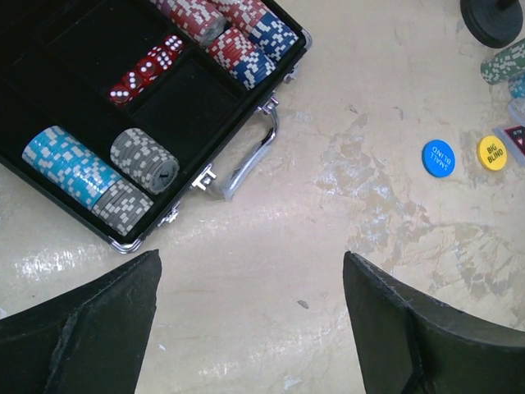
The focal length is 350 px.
the blue disc @ 437,152 depth estimate:
18 in.
fingertip distance (the case):
12 in.
